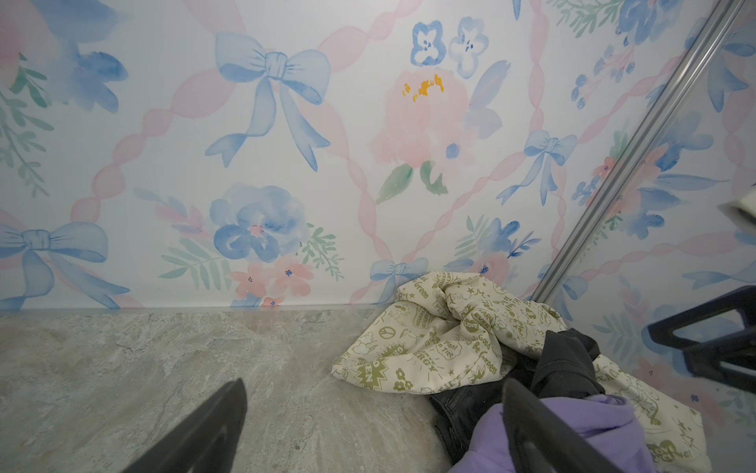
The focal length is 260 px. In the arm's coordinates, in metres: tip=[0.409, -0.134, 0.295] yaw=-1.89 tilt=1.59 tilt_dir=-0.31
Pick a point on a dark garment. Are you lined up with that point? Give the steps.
Dark garment: at (565, 360)
Where the gripper would land if lowered vertically: below the picture
Gap right in the picture ~ 0.332 m
Gap up in the picture ~ 0.212 m
Picture right, in the arm's axes = (cos(yaw), sin(yaw)) = (cos(-1.89), sin(-1.89)) = (-0.314, -0.949)
Picture up, in the arm's axes = (-sin(yaw), cos(yaw)) = (0.949, -0.314)
Move = gap right * picture right + gap up * picture up = 0.332 * (-0.314, -0.949) + 0.212 * (0.949, -0.314) = (0.097, -0.382) m
Goal = tip + move = (0.409, -0.134) + (0.097, -0.382) = (0.506, -0.516) m
Distance to move = sqrt(0.097**2 + (-0.382)**2) = 0.394 m
Lined up (within 0.02 m)? 0.394 >= 0.02, so no
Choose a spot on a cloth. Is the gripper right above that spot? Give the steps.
Cloth: at (592, 418)
Where the gripper would land if lowered vertically: below the picture
Gap right in the picture ~ 0.315 m
Gap up in the picture ~ 0.134 m
Picture right, in the arm's axes = (cos(yaw), sin(yaw)) = (cos(-1.89), sin(-1.89)) = (-0.314, -0.949)
Picture up, in the arm's axes = (-sin(yaw), cos(yaw)) = (0.949, -0.314)
Move = gap right * picture right + gap up * picture up = 0.315 * (-0.314, -0.949) + 0.134 * (0.949, -0.314) = (0.028, -0.341) m
Goal = tip + move = (0.409, -0.134) + (0.028, -0.341) = (0.437, -0.475) m
Distance to move = sqrt(0.028**2 + (-0.341)**2) = 0.342 m
Lined up (within 0.02 m)? 0.342 >= 0.02, so no
